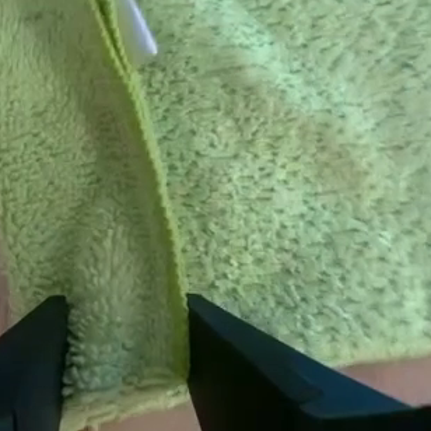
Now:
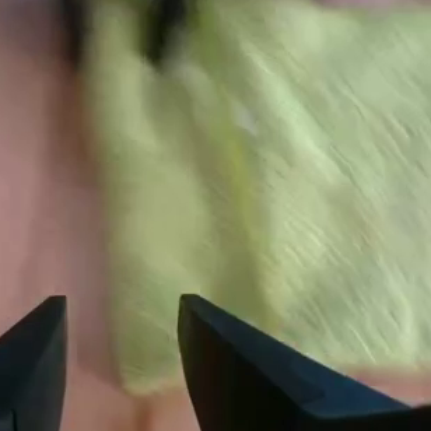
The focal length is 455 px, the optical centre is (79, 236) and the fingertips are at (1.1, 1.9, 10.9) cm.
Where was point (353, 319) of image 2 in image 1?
[339, 295]
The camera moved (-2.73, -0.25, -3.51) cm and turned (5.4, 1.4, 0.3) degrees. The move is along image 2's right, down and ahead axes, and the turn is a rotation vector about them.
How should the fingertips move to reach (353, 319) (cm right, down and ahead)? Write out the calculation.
Same point in image 1: (339, 295)
Lens distortion: small
Corrected for the turn = (339, 295) rotated by (-5.4, -1.4, -0.3) degrees = (329, 337)
Parallax in x = 329 - 353 = -24 px
Pixels from centre = 329 - 79 = 250 px
Depth = (focal length * move right - pixels from centre * move ahead) / parallax = (455 * (-2.73) - 250 * (-3.51)) / (-24) = (-1242.15 - (-877.5)) / (-24) = -364.65 / (-24) = 15.2 cm
Right of the camera = (x - centre x) * depth / focal length = (353 - 79) * 15.2 / 455 = 9.2 cm
Down from the camera = (y - centre y) * depth / focal length = (319 - 236) * 15.2 / 455 = 2.8 cm
Offset = (right, down, depth) - fingertips = (9.2, 2.8, 15.2) - (1.1, 1.9, 10.9) = (8.1, 0.9, 4.3) cm
Between the fingers? no
